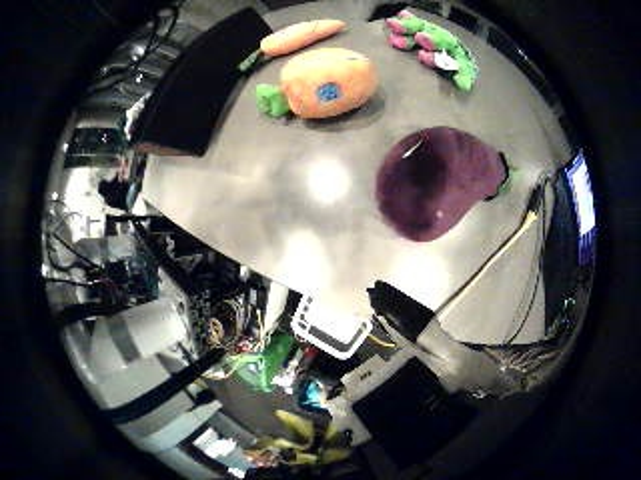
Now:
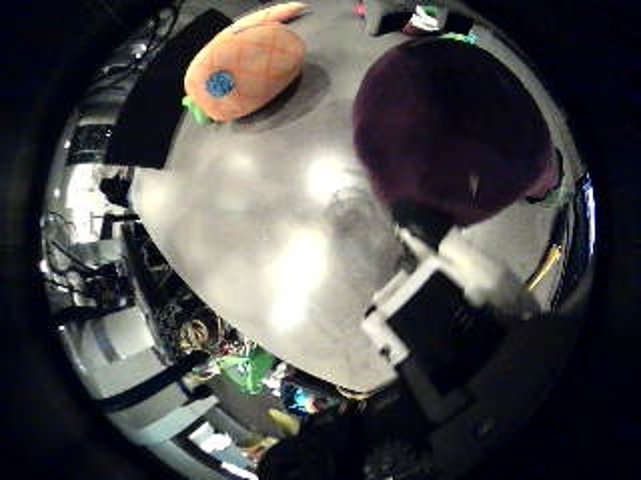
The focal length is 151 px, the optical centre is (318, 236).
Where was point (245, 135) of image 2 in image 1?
[318, 133]
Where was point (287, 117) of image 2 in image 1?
[354, 125]
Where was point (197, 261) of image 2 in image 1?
[261, 235]
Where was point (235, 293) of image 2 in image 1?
[309, 255]
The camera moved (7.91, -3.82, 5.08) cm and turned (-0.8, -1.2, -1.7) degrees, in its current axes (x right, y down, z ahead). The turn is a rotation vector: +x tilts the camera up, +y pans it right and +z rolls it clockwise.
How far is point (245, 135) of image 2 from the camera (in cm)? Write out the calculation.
Same point in image 1: (318, 133)
Lens distortion: too large to triangulate
Depth by eye ≈ 12.0 cm
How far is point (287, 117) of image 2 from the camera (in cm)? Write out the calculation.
Same point in image 1: (354, 125)
Lens distortion: too large to triangulate
Depth by eye ≈ 10.6 cm
